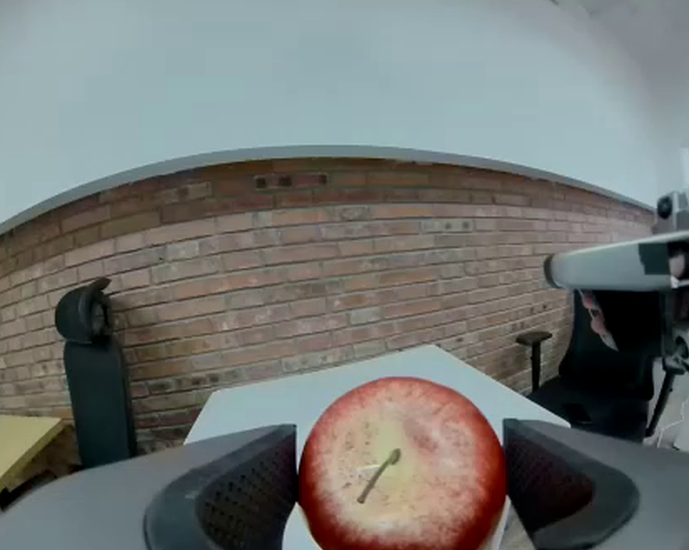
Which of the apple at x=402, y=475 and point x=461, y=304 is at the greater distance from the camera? Point x=461, y=304 is further.
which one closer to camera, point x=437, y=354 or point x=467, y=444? The nearer one is point x=467, y=444.
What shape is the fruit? Round, slightly flattened
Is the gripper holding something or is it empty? The gripper has an apple between its fingers.
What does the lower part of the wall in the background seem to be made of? It seems to be made of bricks.
